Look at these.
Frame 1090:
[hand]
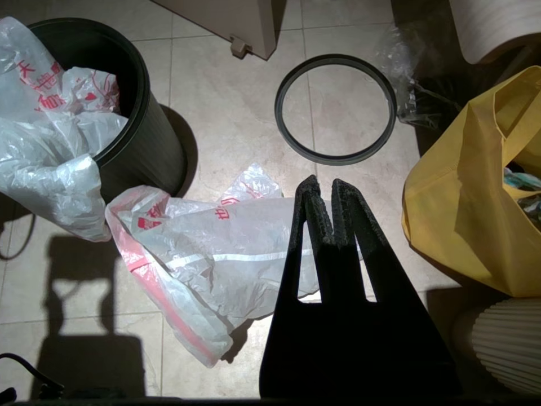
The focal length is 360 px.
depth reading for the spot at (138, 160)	54 centimetres
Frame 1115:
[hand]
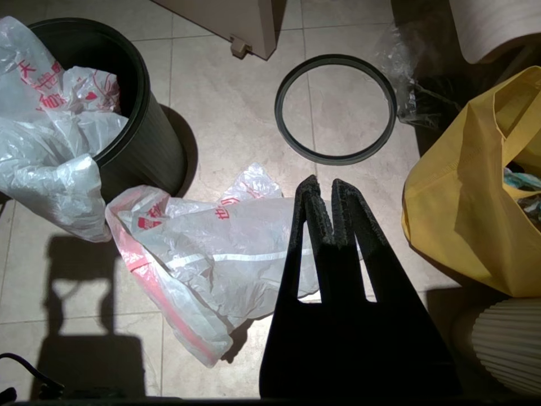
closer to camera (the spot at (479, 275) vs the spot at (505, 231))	the spot at (505, 231)
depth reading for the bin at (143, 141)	53 centimetres
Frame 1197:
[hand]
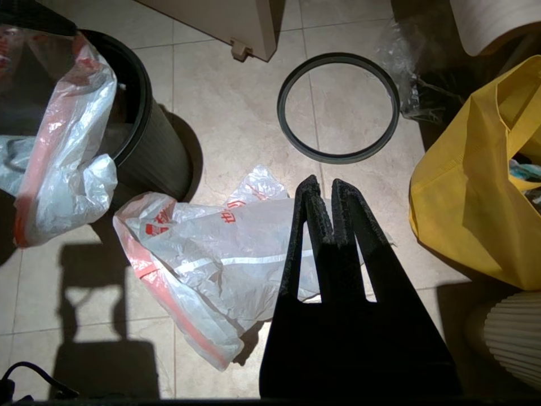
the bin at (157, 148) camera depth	56 centimetres
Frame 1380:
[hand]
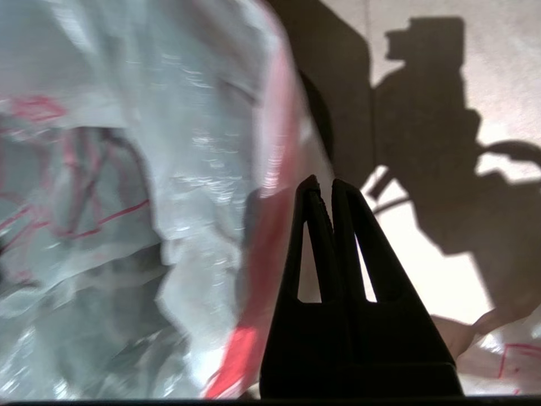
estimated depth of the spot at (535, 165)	31 centimetres
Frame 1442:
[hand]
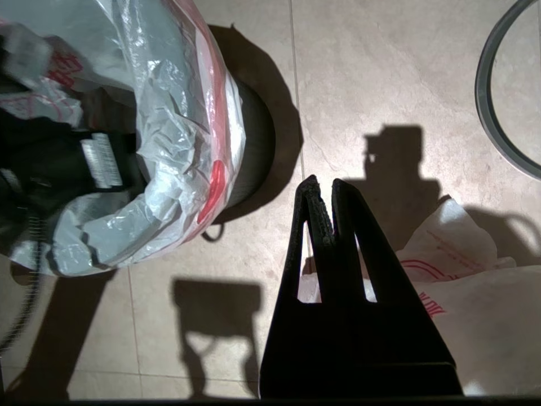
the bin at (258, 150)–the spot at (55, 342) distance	53 centimetres
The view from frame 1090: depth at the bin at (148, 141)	54 centimetres
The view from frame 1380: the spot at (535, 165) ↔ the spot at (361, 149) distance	16 centimetres
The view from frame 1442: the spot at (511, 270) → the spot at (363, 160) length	22 centimetres
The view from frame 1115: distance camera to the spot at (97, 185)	48 centimetres
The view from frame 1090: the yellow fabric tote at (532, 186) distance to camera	47 centimetres
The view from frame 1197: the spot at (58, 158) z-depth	45 centimetres
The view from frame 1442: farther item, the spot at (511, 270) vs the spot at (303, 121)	the spot at (303, 121)
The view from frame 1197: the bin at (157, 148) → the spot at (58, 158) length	14 centimetres
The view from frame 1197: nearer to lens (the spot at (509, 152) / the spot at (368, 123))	the spot at (509, 152)
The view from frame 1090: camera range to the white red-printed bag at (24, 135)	48 centimetres
